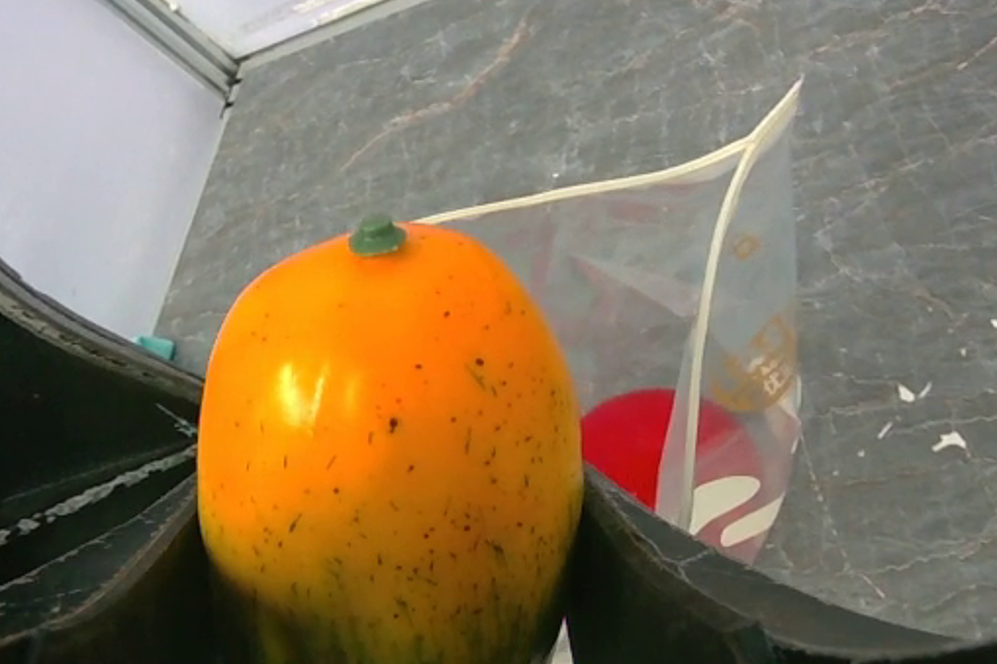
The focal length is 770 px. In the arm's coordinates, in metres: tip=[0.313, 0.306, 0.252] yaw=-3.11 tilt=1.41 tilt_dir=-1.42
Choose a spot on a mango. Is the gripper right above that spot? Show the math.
Mango: pixel (390, 516)
Where the gripper would land: (745, 630)
Offset right in the picture ~ 0.031 m (measured in the arm's xy plane; from this camera angle, the point appears left of the landing spot)
Offset up in the picture ~ -0.026 m (measured in the arm's xy plane; from this camera angle, the point appears above the landing spot)
Picture right, in the arm's axes = (cos(yaw), sin(yaw)) = (cos(-3.11), sin(-3.11)) = (-1.000, -0.032)
Picture up, in the arm's axes = (-sin(yaw), cos(yaw)) = (0.032, -1.000)
Move = offset right * picture right + offset up * picture up = 0.031 * (-1.000, -0.032) + (-0.026) * (0.032, -1.000) = (-0.032, 0.025) m
Goal = tip + move = (0.313, 0.306) + (-0.032, 0.025) = (0.281, 0.331) m
Distance to move = sqrt((-0.032)**2 + 0.025**2) = 0.041 m
Lined up (within 0.02 m)? 0.041 >= 0.02, so no
